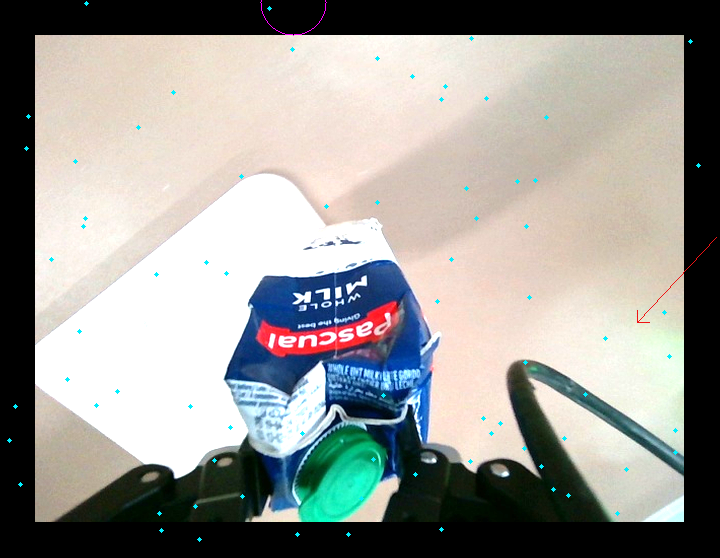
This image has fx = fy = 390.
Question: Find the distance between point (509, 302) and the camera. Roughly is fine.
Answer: The camera is 42 cm from point (509, 302).

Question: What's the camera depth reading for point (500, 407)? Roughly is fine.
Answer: Looks like 47 cm.

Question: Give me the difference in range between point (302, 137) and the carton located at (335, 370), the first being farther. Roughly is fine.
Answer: That's about 20 cm.

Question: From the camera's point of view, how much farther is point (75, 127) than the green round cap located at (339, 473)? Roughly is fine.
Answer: 18 cm farther.

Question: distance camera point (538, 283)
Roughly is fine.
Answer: Point (538, 283) sits about 42 cm away.

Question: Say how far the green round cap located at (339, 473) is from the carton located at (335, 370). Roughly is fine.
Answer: Somewhere around 4 cm.

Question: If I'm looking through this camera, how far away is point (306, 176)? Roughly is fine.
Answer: 35 cm, roughly.

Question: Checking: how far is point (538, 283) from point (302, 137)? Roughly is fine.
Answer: Best guess: 28 cm.

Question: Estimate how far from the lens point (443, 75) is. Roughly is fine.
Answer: Looks like 34 cm.

